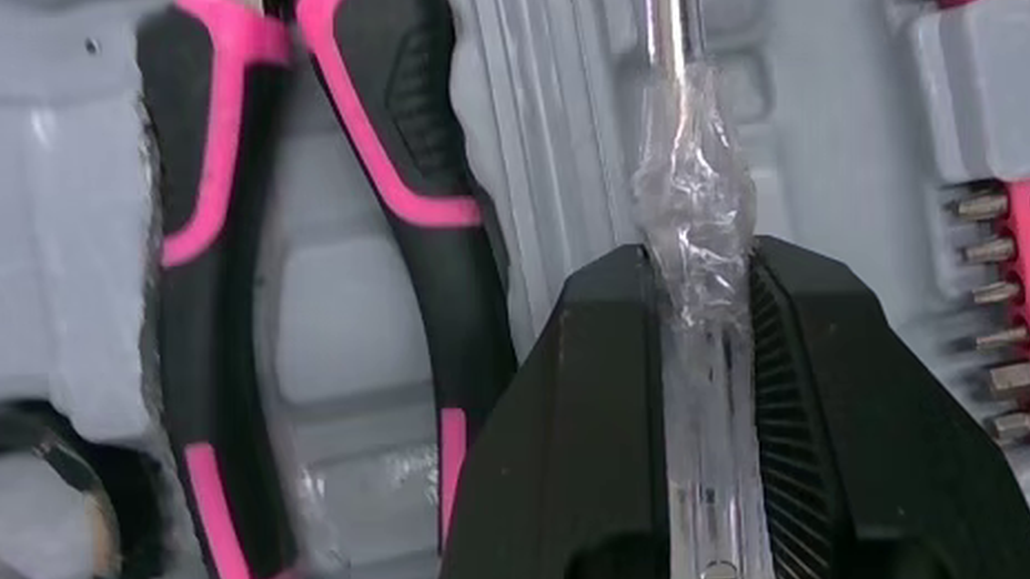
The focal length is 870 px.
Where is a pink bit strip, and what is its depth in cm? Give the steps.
Pixel: (247, 38)
Edges: (221, 232), (234, 2)
Apparent size = sqrt((234 - 221)^2 + (232 - 2)^2) = 230 px
Real size ≈ 3.6 cm
Distance from the camera = focal length * real size / apparent size = 870 * 3.6 / 230 = 13.6 cm
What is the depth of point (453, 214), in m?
0.136
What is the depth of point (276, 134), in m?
0.143
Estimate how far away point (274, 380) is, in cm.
14.5
